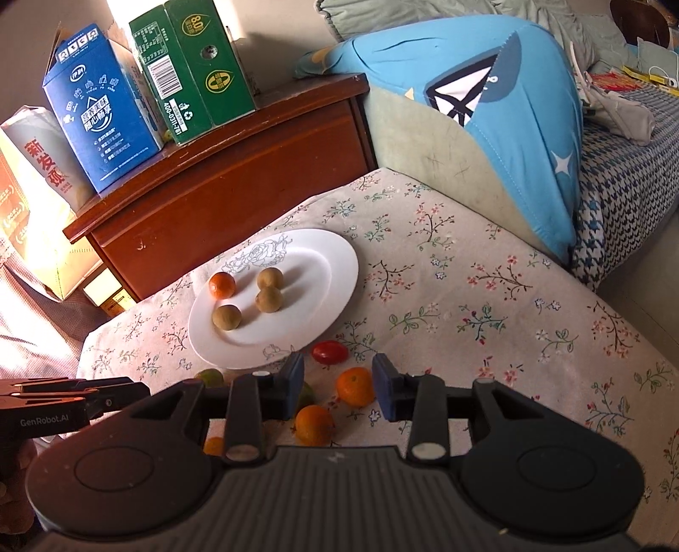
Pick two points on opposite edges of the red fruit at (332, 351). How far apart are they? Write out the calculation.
Physical size ≈ 3.0 cm
Endpoints: (312, 356), (347, 348)
Size in the image = sqrt((347 - 312)^2 + (356 - 348)^2) = 36 px
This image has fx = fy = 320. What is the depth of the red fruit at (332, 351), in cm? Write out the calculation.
Depth = focal length * physical size / size in the image = 320 * 3.0 / 36 = 26.7 cm
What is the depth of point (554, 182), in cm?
21.1
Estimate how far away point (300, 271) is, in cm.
35.5
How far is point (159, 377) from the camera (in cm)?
30.7
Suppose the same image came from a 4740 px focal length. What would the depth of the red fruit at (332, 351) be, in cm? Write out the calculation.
Depth = focal length * physical size / size in the image = 4740 * 3.0 / 36 = 395.0 cm
